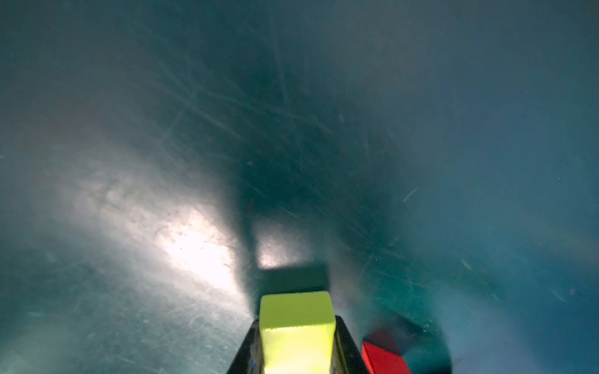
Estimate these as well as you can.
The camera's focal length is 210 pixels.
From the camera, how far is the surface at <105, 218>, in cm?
It's about 6.6 centimetres away.

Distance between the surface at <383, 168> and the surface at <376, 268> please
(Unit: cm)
I get 4.4 centimetres.

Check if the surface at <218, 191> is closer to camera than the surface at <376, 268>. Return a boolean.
True

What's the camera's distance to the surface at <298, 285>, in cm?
8.9 centimetres, roughly.

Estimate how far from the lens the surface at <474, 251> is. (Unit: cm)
It's roughly 9.2 centimetres from the lens.

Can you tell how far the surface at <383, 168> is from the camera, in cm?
Roughly 7.0 centimetres from the viewpoint.

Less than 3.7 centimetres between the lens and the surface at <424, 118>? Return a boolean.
False

